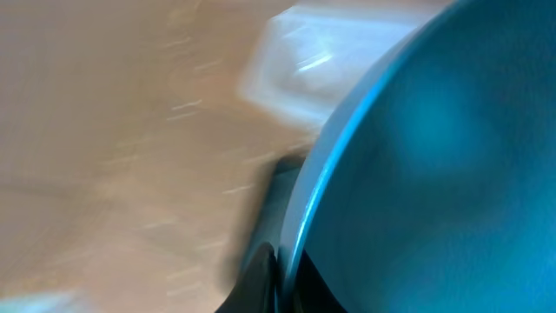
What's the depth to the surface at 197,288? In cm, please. approx. 38.2 centimeters
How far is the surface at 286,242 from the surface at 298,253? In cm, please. approx. 0.7 centimeters
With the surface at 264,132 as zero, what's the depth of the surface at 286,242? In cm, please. approx. -32.5 centimeters
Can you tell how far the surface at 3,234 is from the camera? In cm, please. approx. 39.8 centimeters
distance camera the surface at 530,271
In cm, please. approx. 14.9 centimeters
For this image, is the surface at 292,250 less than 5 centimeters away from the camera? no
